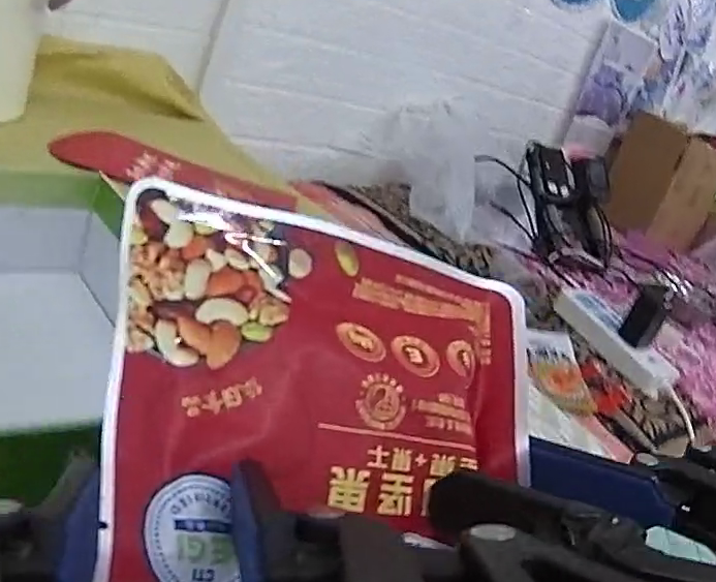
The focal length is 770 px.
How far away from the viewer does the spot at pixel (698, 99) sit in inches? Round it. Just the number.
72
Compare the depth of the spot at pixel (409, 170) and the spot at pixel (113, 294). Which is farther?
spot at pixel (409, 170)
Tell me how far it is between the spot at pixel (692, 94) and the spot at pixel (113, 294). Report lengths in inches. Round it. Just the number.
70
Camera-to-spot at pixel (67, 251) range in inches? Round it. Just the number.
18
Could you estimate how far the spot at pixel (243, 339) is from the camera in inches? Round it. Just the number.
6
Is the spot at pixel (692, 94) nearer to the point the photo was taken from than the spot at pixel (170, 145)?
no
